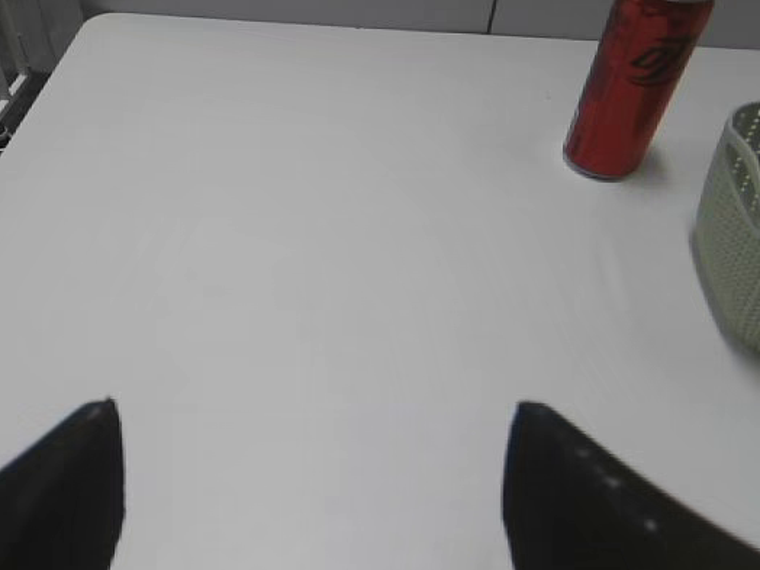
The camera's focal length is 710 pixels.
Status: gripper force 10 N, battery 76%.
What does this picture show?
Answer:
It shows a white table with a red can and part of a pale grey-green perforated basket on the right, seen from above a pair of dark gripper fingers.
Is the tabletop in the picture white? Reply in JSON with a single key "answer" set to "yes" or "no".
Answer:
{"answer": "yes"}
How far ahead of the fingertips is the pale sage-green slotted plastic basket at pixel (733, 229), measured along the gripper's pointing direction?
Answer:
Roughly 29.6 centimetres
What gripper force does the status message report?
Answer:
The reported gripper force is 10 N.
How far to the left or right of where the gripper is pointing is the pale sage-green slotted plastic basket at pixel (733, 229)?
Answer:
Right 24.6 centimetres
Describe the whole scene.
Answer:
A mostly empty white tabletop fills the view, with a red can standing near the far edge on the right. Part of a pale grey-green basket with small holes shows at the right edge. Two dark, blurry gripper fingers reach in from the bottom corners.
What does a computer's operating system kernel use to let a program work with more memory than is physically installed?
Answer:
Virtual memory
